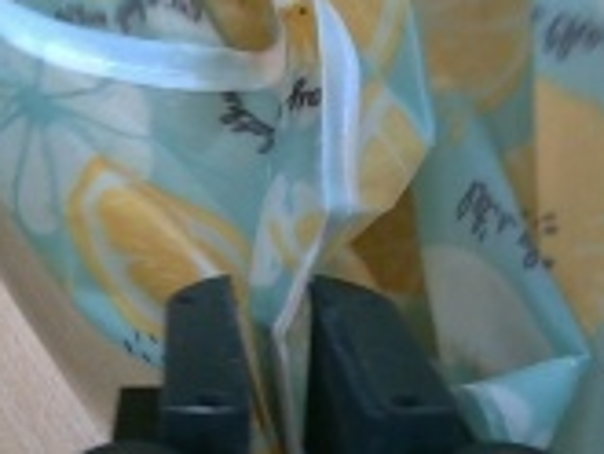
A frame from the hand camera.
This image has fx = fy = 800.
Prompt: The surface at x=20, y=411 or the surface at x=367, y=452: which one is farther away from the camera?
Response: surface at x=20, y=411

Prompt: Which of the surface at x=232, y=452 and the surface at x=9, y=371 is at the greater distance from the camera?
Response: surface at x=9, y=371

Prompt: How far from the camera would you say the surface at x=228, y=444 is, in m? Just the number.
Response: 0.074

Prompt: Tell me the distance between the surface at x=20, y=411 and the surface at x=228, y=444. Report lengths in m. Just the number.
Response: 0.078

